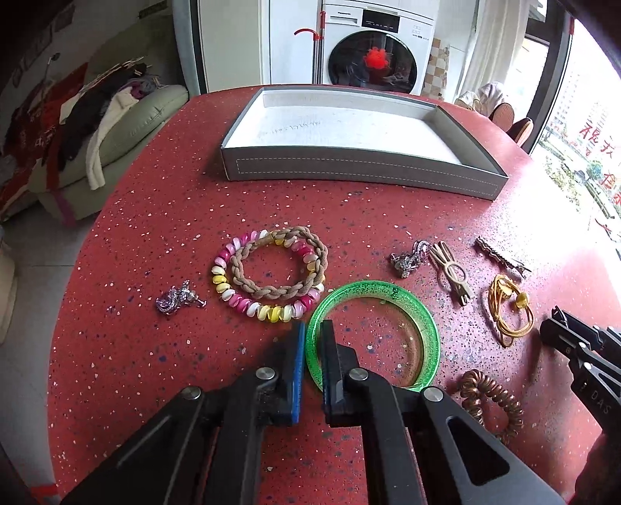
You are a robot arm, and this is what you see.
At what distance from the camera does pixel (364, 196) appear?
About 0.20 m.
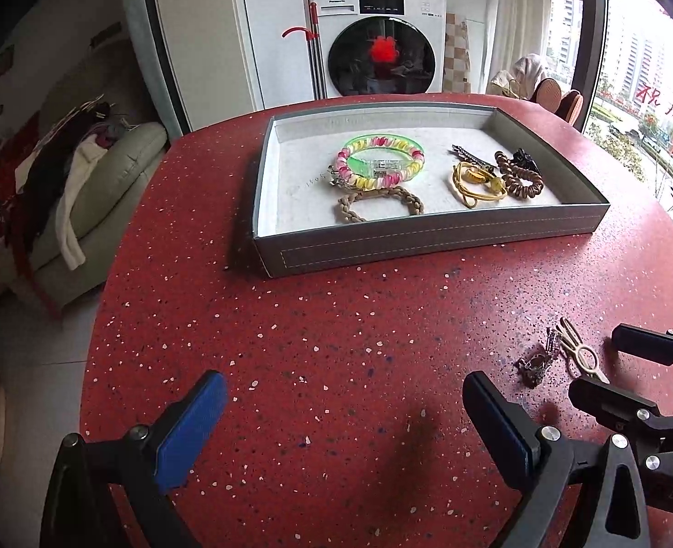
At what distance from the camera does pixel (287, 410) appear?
About 0.13 m.
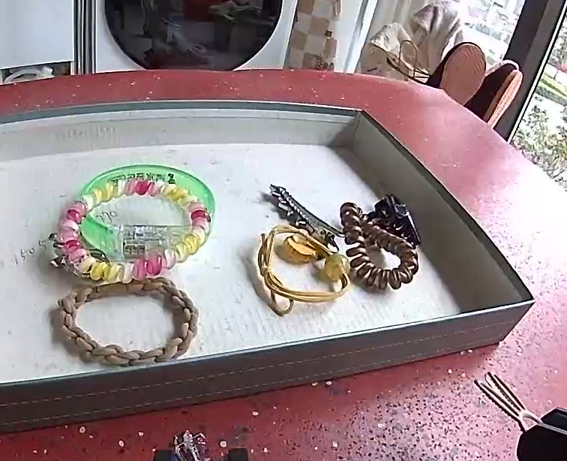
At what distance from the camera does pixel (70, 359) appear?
About 0.17 m.
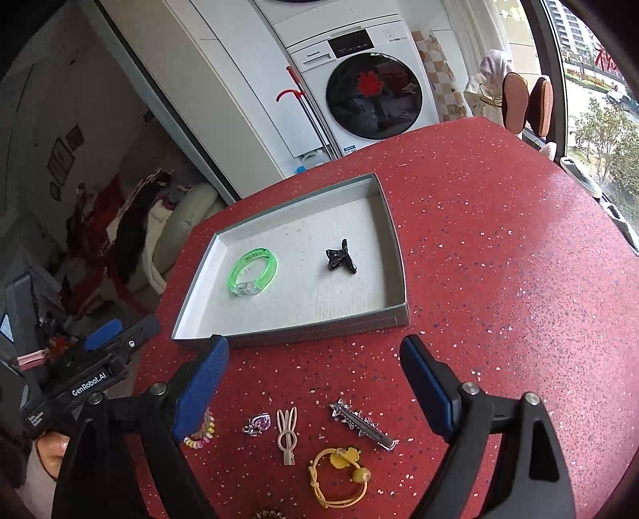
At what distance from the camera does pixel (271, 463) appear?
About 0.17 m.
